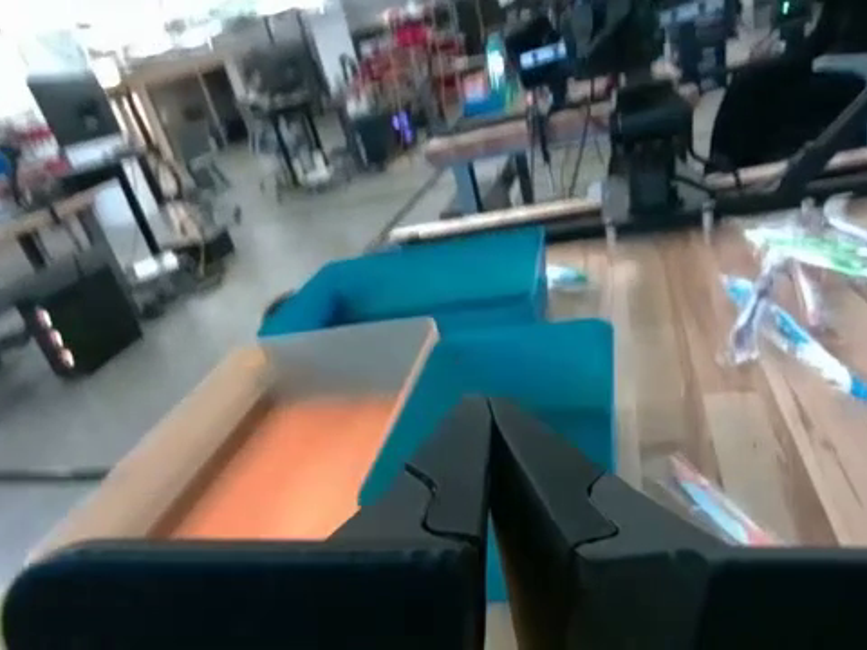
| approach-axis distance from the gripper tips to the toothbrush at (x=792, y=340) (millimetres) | 297 |
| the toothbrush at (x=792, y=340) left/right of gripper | right |
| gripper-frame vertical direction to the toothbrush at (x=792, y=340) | down |
